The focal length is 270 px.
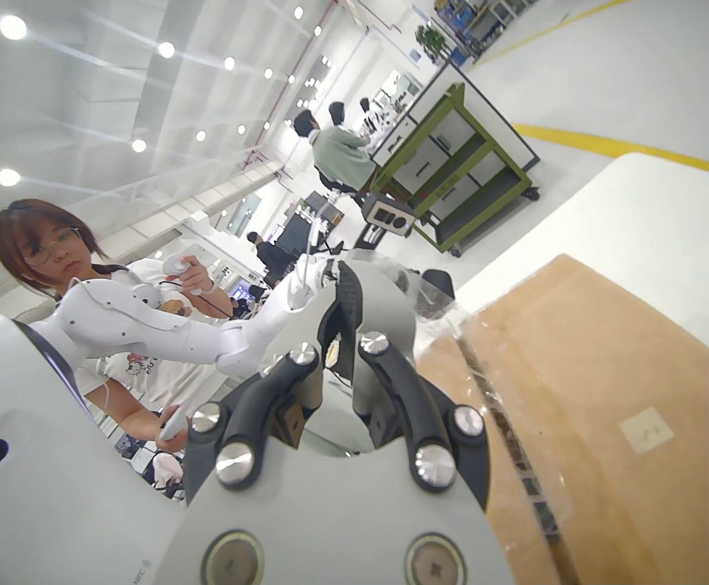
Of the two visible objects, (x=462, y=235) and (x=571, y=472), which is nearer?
(x=571, y=472)

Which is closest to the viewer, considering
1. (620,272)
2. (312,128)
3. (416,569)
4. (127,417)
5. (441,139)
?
(416,569)

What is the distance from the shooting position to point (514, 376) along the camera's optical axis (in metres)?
0.204

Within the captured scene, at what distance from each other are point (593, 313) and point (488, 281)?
362 millimetres

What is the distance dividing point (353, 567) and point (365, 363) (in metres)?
0.046

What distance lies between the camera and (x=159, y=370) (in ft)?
2.246

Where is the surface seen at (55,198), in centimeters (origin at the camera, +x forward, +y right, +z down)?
(334.3, -396.7, -119.0)

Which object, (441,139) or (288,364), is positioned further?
(441,139)

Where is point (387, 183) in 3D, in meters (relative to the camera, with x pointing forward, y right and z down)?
(1.751, 0.275, -0.670)

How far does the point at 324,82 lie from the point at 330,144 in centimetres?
454.3

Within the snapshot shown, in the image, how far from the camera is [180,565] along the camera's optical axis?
4.2 cm

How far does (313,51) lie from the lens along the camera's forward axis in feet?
17.349

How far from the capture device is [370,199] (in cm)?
34.2

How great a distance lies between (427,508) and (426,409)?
0.021m

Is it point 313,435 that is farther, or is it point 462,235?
point 462,235

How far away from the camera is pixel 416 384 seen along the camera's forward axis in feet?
0.237

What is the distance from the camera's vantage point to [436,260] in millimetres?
1892

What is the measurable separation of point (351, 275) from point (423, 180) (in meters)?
1.764

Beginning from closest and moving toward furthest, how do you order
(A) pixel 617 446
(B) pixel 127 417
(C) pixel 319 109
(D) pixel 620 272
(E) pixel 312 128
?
(A) pixel 617 446, (D) pixel 620 272, (B) pixel 127 417, (E) pixel 312 128, (C) pixel 319 109

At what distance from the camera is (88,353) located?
40.0 cm

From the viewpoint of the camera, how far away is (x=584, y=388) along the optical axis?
0.159 metres

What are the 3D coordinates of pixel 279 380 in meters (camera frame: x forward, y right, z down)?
(0.076, -0.019, 0.027)

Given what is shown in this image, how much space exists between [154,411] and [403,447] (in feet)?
2.935
